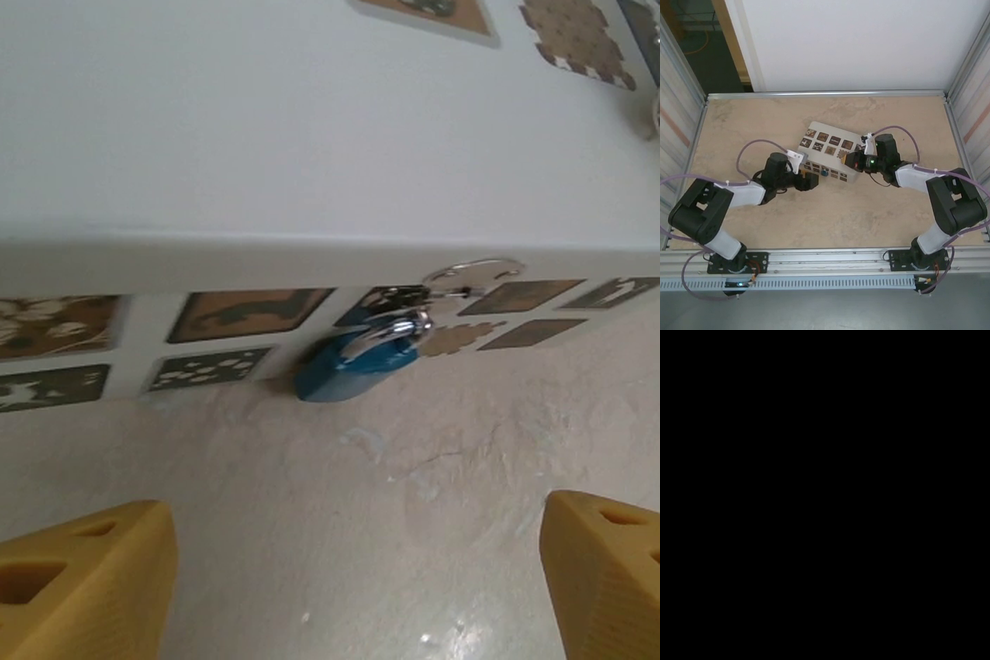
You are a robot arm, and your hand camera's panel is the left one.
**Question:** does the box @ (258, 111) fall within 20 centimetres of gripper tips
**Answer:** Yes.

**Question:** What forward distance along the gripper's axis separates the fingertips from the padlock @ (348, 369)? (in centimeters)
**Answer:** 4.4 centimetres.

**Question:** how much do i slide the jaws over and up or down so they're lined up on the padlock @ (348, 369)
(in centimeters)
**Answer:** Left by 0.1 centimetres / up by 0.3 centimetres.

